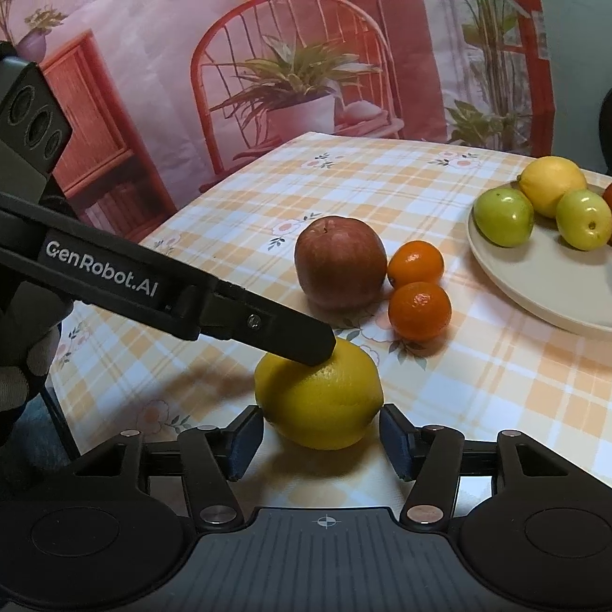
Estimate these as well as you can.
**In pixel coordinates with the origin at the top-left and y increasing downward, which has the larger y value: the yellow lemon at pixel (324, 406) or the orange at pixel (418, 307)?
A. the orange
B. the yellow lemon**
B

**Moving the yellow lemon only sideways to close the gap with the orange at pixel (418, 307), does it go left or right?
A. left
B. right**
B

**If this photo were printed on thin paper and viewed from the back against a light, which side would the beige plate at pixel (575, 290) be on, left or right?
A. right
B. left**
B

**After an up-down flip of the picture, where would the orange at pixel (418, 307) sit relative to the yellow lemon: left or right?
A. right
B. left**
A

